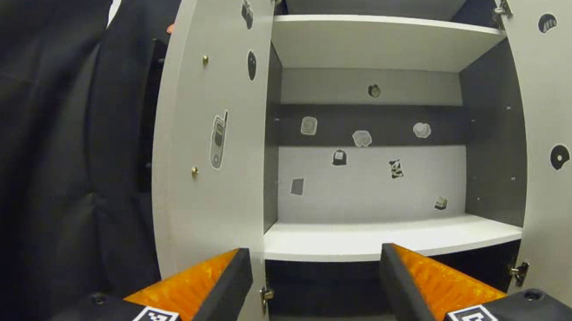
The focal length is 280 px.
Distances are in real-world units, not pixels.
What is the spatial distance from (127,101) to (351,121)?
87.7 centimetres

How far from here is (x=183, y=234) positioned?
7.76 inches

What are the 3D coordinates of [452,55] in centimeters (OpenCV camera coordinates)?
(39.8, -27.8, 53.4)

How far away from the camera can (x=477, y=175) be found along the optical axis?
0.571m

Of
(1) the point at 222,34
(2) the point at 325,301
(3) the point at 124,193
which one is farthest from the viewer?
(3) the point at 124,193

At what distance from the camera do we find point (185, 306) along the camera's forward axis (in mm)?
100

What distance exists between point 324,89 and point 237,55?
393 millimetres

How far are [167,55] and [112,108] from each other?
3.193 feet

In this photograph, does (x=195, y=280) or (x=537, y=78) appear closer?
(x=195, y=280)

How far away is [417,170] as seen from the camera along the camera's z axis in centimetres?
64.4

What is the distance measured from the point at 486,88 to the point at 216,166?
0.614 meters

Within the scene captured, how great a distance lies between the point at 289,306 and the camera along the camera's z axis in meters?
0.597

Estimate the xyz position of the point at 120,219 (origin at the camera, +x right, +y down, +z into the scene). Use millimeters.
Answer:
(-654, 283, 942)

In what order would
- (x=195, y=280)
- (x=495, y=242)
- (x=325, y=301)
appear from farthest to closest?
(x=325, y=301) > (x=495, y=242) > (x=195, y=280)

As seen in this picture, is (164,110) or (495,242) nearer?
(164,110)

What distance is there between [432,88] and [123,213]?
116.7 centimetres

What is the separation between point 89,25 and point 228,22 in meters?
1.054

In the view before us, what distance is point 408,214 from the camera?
65.0 centimetres

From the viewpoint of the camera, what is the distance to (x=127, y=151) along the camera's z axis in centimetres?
97.1

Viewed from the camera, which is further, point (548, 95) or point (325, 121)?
point (325, 121)

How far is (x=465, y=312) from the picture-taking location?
0.228 ft

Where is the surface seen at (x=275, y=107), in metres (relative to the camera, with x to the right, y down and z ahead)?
(-0.025, -0.134, 0.608)

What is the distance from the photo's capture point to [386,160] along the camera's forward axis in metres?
0.651
